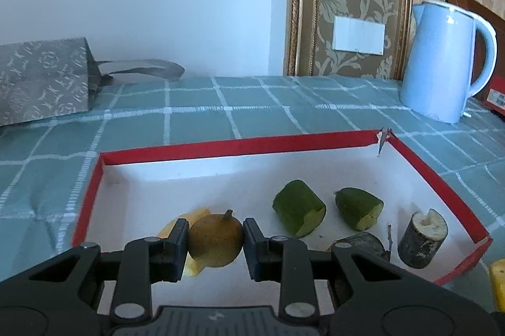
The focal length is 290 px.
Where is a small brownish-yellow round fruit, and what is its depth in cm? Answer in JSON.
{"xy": [217, 236], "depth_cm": 12.8}
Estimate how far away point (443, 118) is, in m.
0.431
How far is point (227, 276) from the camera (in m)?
0.183
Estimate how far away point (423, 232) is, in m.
0.165
